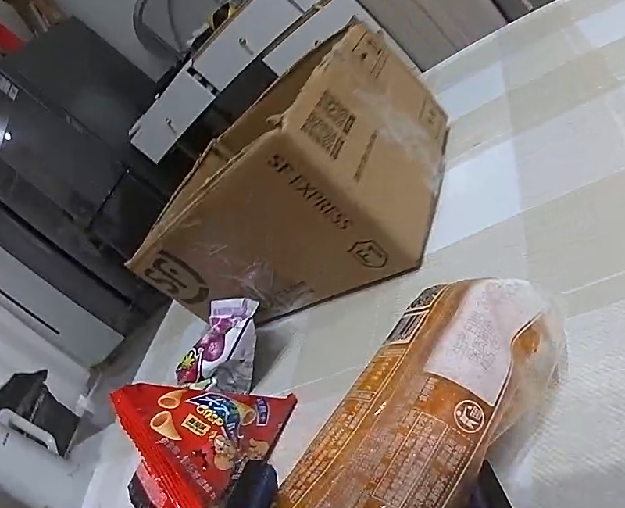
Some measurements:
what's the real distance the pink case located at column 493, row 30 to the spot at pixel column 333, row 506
The camera can't see the pink case from here.
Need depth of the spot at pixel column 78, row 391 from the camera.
From the viewpoint of this photo, the spot at pixel column 78, row 391 is 3521 millimetres away.
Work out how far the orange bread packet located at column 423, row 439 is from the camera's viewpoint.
Measured from the camera, the orange bread packet located at column 423, row 439 is 103 millimetres away.
